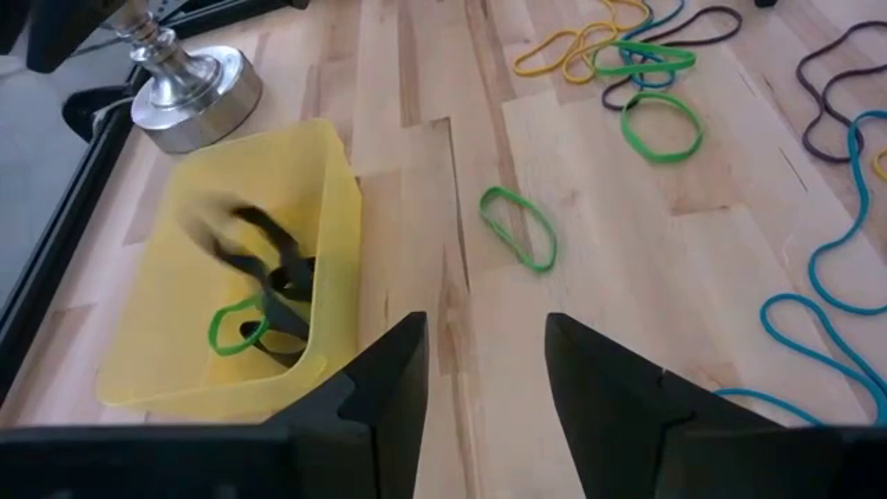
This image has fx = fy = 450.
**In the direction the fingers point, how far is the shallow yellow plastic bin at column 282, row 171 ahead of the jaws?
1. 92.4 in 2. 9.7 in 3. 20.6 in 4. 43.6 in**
2

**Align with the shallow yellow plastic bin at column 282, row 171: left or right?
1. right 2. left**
2

